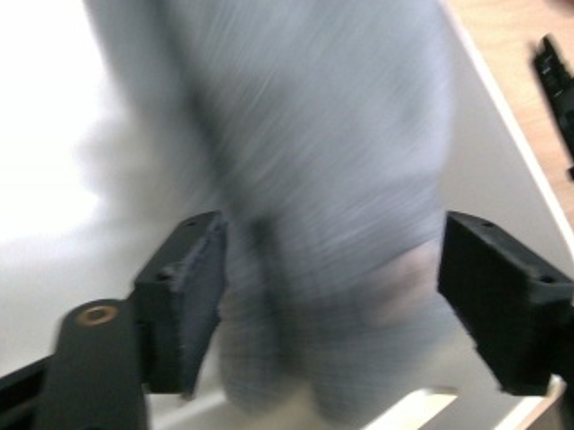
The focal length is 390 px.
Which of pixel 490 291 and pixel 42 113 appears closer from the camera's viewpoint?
pixel 490 291

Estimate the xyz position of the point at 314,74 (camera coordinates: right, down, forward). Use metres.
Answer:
(0.009, -0.046, 0.128)

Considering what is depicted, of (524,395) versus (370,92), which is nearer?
(524,395)

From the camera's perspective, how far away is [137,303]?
66mm

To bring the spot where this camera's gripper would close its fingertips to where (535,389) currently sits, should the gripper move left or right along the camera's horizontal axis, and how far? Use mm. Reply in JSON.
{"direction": "right", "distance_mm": 34}

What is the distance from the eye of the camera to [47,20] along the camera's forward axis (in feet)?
0.625

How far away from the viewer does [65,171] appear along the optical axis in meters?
0.169

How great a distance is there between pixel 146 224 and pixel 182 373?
0.119 meters

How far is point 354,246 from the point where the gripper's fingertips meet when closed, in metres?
0.023

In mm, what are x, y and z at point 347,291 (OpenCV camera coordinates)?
(21, 27, 135)

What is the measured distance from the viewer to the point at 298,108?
0.426 ft

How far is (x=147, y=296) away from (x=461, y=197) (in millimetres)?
150

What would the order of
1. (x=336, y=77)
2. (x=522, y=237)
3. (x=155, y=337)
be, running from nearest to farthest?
1. (x=155, y=337)
2. (x=336, y=77)
3. (x=522, y=237)

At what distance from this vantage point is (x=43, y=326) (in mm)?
147

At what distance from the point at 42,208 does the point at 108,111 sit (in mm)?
56

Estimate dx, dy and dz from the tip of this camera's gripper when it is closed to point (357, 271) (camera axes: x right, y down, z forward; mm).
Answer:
(11, 12, 21)

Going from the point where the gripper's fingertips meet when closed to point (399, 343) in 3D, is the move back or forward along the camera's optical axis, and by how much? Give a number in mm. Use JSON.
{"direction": "forward", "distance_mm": 23}

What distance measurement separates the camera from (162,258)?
0.244 ft

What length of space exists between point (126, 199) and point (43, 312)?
0.182 feet

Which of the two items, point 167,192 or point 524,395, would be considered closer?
point 524,395

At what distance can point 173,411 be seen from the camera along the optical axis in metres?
0.155

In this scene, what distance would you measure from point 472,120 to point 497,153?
18 millimetres

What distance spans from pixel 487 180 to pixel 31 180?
7.49 inches

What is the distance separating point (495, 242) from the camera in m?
0.081

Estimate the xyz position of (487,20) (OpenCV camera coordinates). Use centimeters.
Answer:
(21.3, -20.7, 40.4)

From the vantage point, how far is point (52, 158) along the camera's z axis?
169mm

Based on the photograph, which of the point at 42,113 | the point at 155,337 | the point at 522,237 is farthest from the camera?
the point at 42,113
